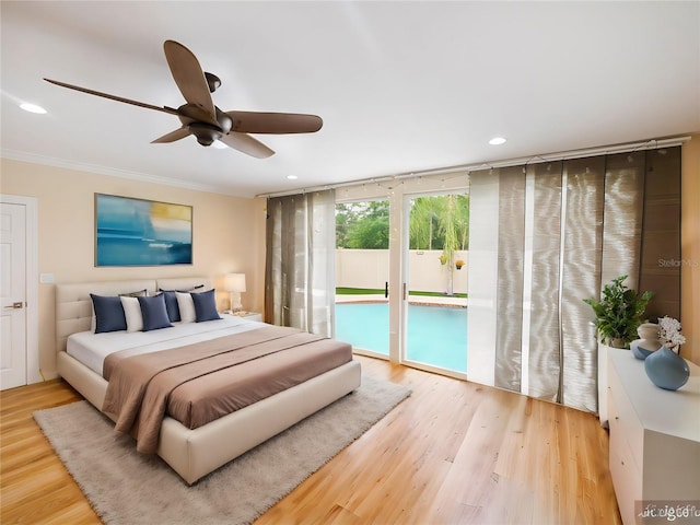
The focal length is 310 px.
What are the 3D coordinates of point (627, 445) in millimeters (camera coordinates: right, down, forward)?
(1470, 971, 1666)

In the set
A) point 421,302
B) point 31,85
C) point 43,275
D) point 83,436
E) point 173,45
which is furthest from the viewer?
point 421,302

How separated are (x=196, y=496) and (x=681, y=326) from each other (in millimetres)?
3798

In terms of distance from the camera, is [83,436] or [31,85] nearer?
[31,85]

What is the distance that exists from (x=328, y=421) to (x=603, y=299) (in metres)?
2.65

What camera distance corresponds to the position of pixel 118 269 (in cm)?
404

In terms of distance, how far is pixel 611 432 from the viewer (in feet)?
6.92

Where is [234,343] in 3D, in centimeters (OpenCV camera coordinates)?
(-114, 81, 311)

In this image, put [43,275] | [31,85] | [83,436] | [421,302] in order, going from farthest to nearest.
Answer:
1. [421,302]
2. [43,275]
3. [83,436]
4. [31,85]

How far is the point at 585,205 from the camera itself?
2928mm

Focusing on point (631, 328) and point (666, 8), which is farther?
point (631, 328)

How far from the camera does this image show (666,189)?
2.60 meters

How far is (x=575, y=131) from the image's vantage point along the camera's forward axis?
2.55 m

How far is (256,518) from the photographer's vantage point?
175cm

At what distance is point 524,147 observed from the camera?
2.92 metres

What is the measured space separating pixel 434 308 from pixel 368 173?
4491 millimetres

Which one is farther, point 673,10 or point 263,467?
point 263,467

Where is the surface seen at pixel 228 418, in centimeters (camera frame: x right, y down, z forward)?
(-84, 107, 215)

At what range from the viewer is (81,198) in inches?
146

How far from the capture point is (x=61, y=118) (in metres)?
2.42

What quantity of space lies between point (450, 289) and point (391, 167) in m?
4.16

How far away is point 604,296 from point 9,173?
5.88 m

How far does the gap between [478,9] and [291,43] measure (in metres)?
0.85
